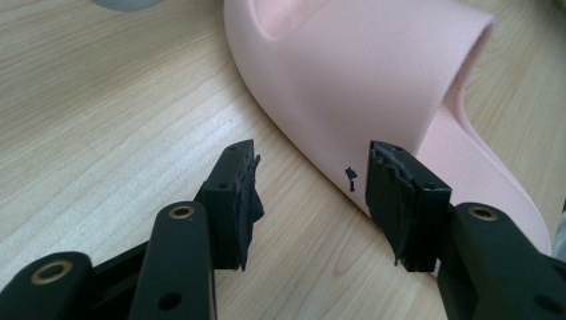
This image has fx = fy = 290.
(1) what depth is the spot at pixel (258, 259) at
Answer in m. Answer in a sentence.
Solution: From where the picture was taken, the spot at pixel (258, 259) is about 0.14 meters away.
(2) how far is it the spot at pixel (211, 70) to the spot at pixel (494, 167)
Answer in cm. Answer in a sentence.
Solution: As the crow flies, the spot at pixel (211, 70) to the spot at pixel (494, 167) is 19 centimeters.
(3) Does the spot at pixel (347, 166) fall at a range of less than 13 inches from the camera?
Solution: Yes
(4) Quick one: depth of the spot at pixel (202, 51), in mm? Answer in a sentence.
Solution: The distance between the lens and the spot at pixel (202, 51) is 173 millimeters.
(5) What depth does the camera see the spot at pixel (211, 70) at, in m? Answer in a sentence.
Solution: The spot at pixel (211, 70) is at a depth of 0.17 meters.
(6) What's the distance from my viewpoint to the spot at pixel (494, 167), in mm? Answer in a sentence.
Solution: The spot at pixel (494, 167) sits 186 millimeters from the camera.
